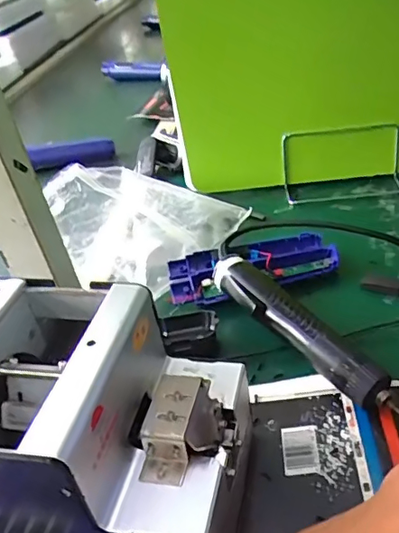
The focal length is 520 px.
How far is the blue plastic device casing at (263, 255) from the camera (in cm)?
54.8
